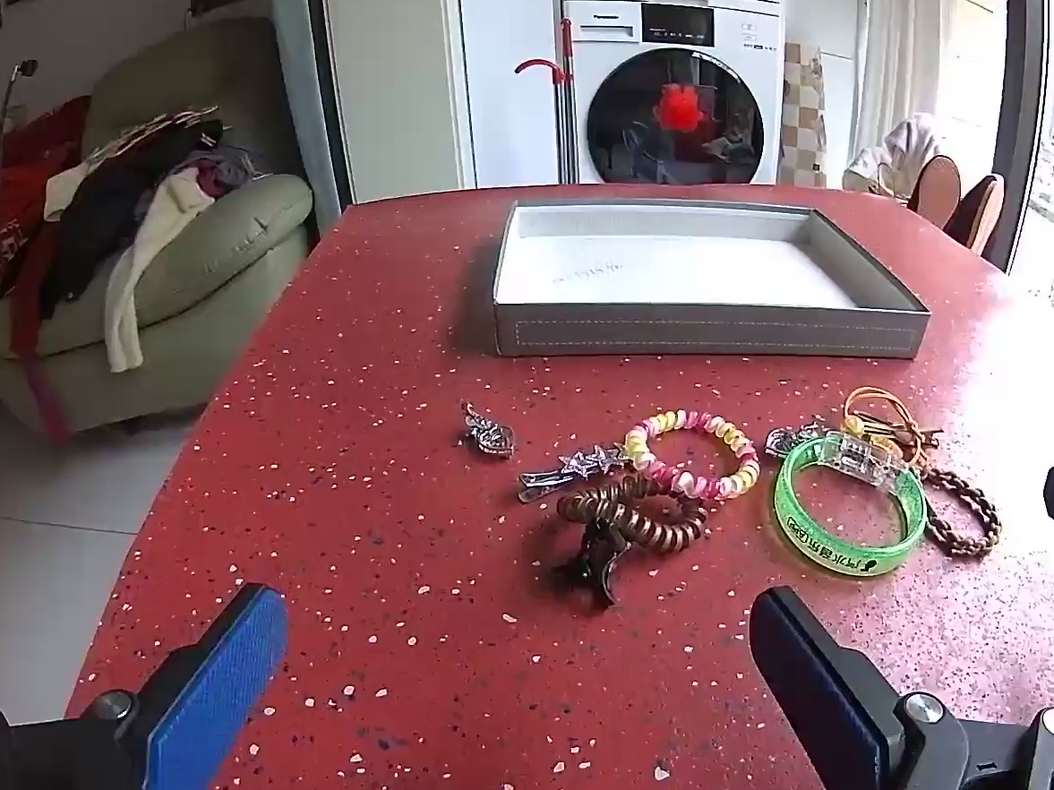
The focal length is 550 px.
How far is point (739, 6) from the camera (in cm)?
103.7
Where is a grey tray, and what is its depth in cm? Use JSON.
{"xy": [586, 275], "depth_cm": 40.5}
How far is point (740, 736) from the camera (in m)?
0.15
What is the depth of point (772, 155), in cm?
130.8
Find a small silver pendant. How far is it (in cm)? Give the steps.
Position in the image: (492, 436)
Edge pixels: (464, 421), (513, 449)
Span in the image = sqrt((513 - 464)^2 + (449 - 421)^2) = 56 px
Real span ≈ 2.9 cm
Depth = focal length * real span / span in the image = 550 * 2.9 / 56 = 28.5 cm
